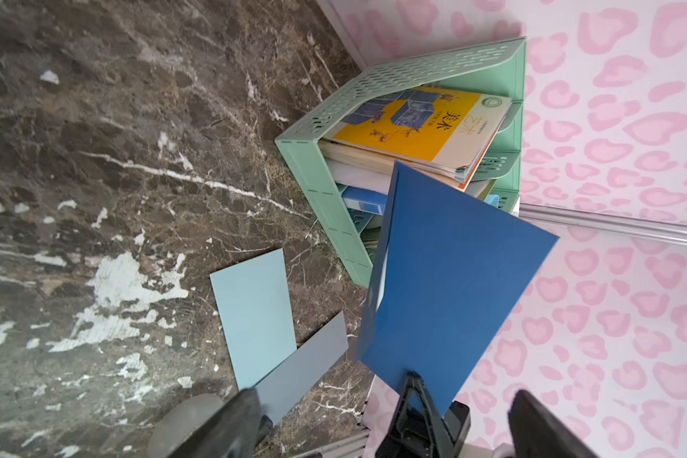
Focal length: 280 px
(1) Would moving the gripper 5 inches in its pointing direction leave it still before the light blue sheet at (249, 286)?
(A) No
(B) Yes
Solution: B
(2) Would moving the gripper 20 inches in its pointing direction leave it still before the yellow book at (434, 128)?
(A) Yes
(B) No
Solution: B
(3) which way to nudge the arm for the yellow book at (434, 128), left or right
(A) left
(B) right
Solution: B
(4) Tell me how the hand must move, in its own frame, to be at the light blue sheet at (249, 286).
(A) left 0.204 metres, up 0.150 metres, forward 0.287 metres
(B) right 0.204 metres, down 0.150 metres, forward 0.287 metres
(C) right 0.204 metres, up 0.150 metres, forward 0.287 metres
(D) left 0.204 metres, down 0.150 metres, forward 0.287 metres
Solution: D
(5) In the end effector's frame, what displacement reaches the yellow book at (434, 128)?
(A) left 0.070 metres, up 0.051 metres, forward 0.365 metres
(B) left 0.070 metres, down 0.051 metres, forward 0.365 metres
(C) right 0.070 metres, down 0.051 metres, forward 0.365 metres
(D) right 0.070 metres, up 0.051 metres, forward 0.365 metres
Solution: D
